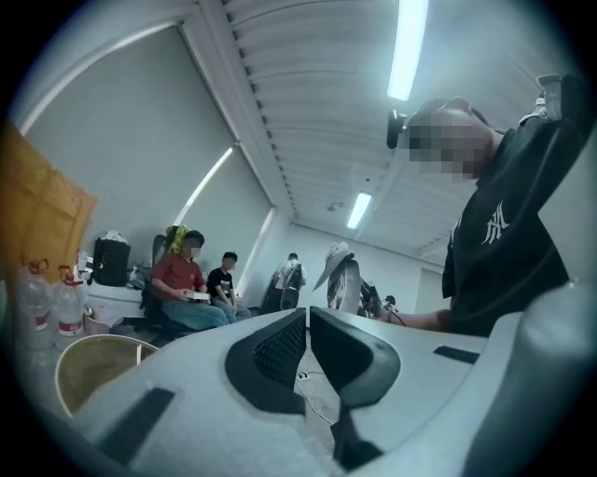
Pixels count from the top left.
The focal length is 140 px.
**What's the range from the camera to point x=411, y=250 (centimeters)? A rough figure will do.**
339 centimeters

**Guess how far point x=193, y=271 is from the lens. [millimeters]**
1278 millimeters

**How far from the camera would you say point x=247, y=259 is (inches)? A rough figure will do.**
119 inches

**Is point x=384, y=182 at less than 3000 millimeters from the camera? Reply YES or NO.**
YES

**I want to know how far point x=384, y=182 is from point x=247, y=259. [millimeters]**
3067 millimeters

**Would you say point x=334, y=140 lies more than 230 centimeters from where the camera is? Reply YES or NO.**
NO

